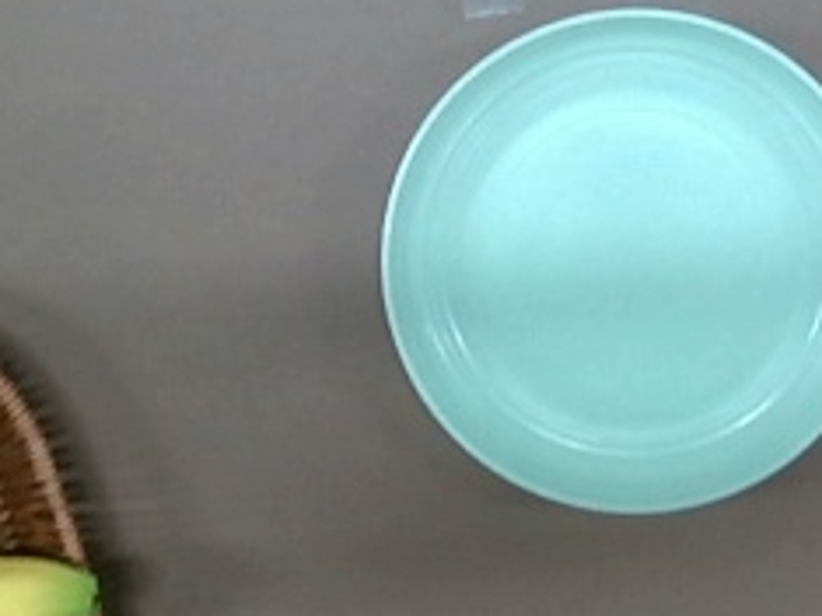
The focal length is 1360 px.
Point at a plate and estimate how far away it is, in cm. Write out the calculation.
Location: (638, 225)
Endpoints: (636, 12), (636, 512)
Size in pixels = 512 - 12 = 500 px
True size ≈ 19.7 cm
Depth = focal length · true size / size in pixels = 1360 · 19.7 / 500 = 53.6 cm
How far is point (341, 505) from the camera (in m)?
0.578
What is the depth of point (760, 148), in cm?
53.5
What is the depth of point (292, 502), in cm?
57.8
